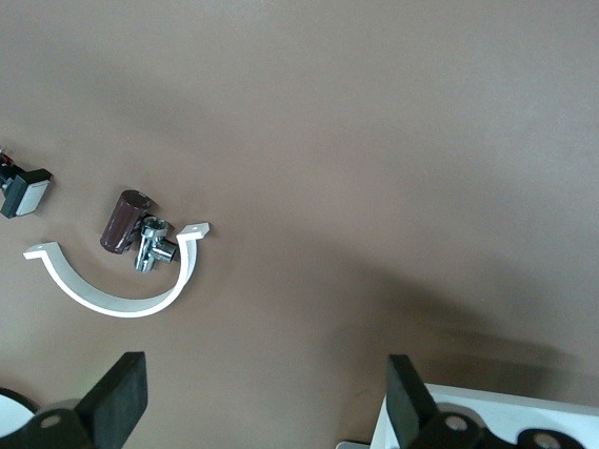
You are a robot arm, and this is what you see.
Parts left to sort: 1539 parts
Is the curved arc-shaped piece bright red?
No, the curved piece is white.
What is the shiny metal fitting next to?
It is next to the dark brown cylinder.
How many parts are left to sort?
1539 parts
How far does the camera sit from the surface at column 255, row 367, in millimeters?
481 mm
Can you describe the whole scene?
A few small parts lie on a plain beige-grey surface, mostly toward the left side. They include a white curved piece, a brown cylinder with a shiny metal fitting, and a dark block with a pale face. Black gripper parts show along the bottom edge, and a shadow falls across the lower right.
